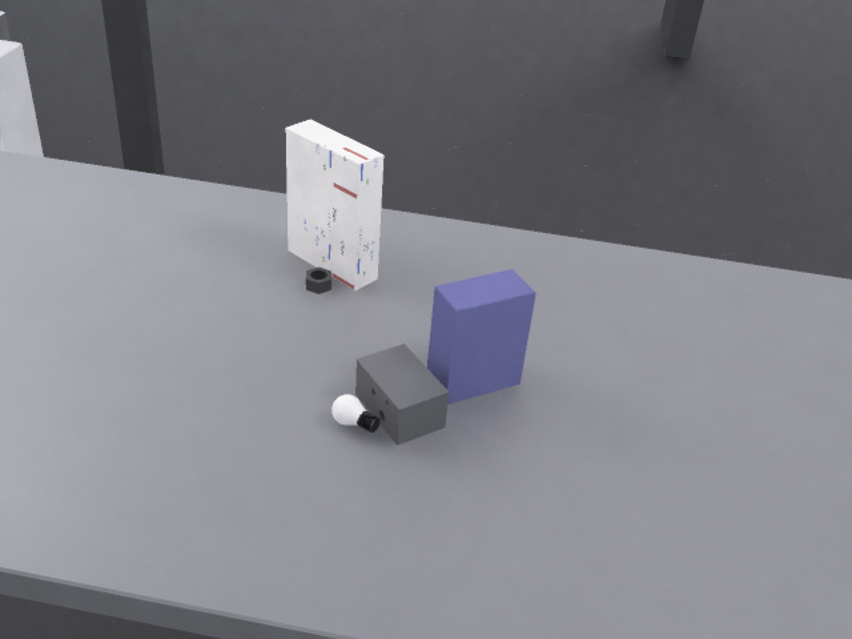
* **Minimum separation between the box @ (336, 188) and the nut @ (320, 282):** 6 millimetres
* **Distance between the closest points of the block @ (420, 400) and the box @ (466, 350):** 15 millimetres
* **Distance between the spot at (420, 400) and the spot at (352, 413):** 58 millimetres
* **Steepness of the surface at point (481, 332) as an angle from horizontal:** 90 degrees
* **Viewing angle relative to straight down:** 54 degrees
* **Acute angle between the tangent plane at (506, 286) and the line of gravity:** 90 degrees
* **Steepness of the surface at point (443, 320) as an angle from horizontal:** 90 degrees
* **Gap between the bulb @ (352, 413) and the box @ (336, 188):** 180 millimetres
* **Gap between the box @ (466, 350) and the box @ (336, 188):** 150 millimetres
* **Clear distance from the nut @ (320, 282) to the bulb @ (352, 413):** 175 millimetres
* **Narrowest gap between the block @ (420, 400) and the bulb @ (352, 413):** 5 millimetres
